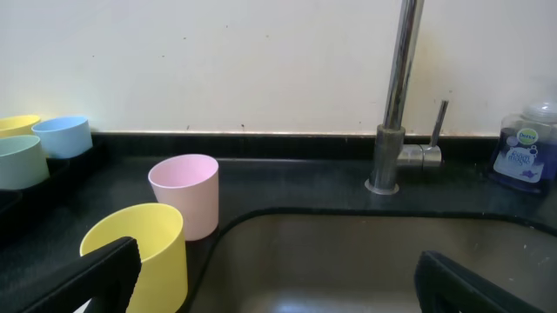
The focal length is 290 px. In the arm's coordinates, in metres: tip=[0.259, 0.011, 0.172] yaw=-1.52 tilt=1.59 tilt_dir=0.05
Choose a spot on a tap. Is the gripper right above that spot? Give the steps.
Tap: at (395, 155)
Where the gripper would land: below the image
Offset right in the image: about 0.149 m
Offset up in the image: about 0.277 m
Image right, in the arm's axes = (cos(yaw), sin(yaw)) = (cos(-1.52), sin(-1.52)) = (0.051, -0.999)
Image up, in the arm's axes = (-sin(yaw), cos(yaw)) = (0.999, 0.051)
Move = offset right * image right + offset up * image up = 0.149 * (0.051, -0.999) + 0.277 * (0.999, 0.051) = (0.284, -0.135) m
Goal = tip + move = (0.259, 0.011) + (0.284, -0.135) = (0.543, -0.124) m
Distance to move = sqrt(0.284^2 + (-0.135)^2) = 0.314 m
Lined up (within 0.02 m)? 0.314 >= 0.02, so no
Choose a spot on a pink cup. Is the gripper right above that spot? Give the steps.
Pink cup: at (184, 175)
Where the gripper would land: below the image
Offset right in the image: about -0.125 m
Offset up in the image: about 0.235 m
Image right, in the arm's axes = (cos(yaw), sin(yaw)) = (cos(-1.52), sin(-1.52)) = (0.051, -0.999)
Image up, in the arm's axes = (-sin(yaw), cos(yaw)) = (0.999, 0.051)
Move = offset right * image right + offset up * image up = -0.125 * (0.051, -0.999) + 0.235 * (0.999, 0.051) = (0.228, 0.137) m
Goal = tip + move = (0.259, 0.011) + (0.228, 0.137) = (0.487, 0.148) m
Distance to move = sqrt(0.228^2 + 0.137^2) = 0.266 m
Lined up (within 0.02 m)? 0.266 >= 0.02, so no
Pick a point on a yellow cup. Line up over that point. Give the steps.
Yellow cup: at (150, 222)
Where the gripper would land: below the image
Offset right in the image: about -0.130 m
Offset up in the image: about 0.141 m
Image right, in the arm's axes = (cos(yaw), sin(yaw)) = (cos(-1.52), sin(-1.52)) = (0.051, -0.999)
Image up, in the arm's axes = (-sin(yaw), cos(yaw)) = (0.999, 0.051)
Move = offset right * image right + offset up * image up = -0.130 * (0.051, -0.999) + 0.141 * (0.999, 0.051) = (0.134, 0.137) m
Goal = tip + move = (0.259, 0.011) + (0.134, 0.137) = (0.393, 0.148) m
Distance to move = sqrt(0.134^2 + 0.137^2) = 0.192 m
Already lined up (within 0.02 m)? 0.192 >= 0.02, so no
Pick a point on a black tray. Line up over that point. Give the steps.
Black tray: at (26, 203)
Where the gripper would land: below the image
Offset right in the image: about -0.320 m
Offset up in the image: about 0.208 m
Image right, in the arm's axes = (cos(yaw), sin(yaw)) = (cos(-1.52), sin(-1.52)) = (0.051, -0.999)
Image up, in the arm's axes = (-sin(yaw), cos(yaw)) = (0.999, 0.051)
Move = offset right * image right + offset up * image up = -0.320 * (0.051, -0.999) + 0.208 * (0.999, 0.051) = (0.191, 0.330) m
Goal = tip + move = (0.259, 0.011) + (0.191, 0.330) = (0.450, 0.341) m
Distance to move = sqrt(0.191^2 + 0.330^2) = 0.381 m
Already lined up (within 0.02 m)? 0.381 >= 0.02, so no
